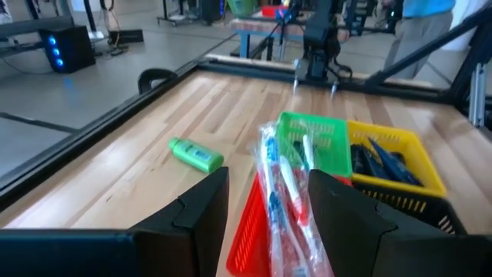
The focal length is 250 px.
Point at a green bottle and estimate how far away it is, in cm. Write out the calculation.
Pixel: (190, 152)
Endpoints: (190, 164), (199, 145)
Span in pixels = √((199 - 190)² + (164 - 145)²) = 21 px
Physical span ≈ 3.3 cm
Distance from the camera = focal length · physical span / span in pixels = 250 · 3.3 / 21 = 39.3 cm
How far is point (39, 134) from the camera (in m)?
1.986
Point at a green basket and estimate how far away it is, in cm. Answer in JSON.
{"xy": [297, 124], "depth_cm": 45.5}
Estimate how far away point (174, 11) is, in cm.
540.1
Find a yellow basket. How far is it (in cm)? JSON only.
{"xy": [397, 139], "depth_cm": 41.8}
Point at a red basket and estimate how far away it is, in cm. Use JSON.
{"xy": [248, 258], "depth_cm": 26.1}
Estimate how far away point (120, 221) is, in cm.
30.5
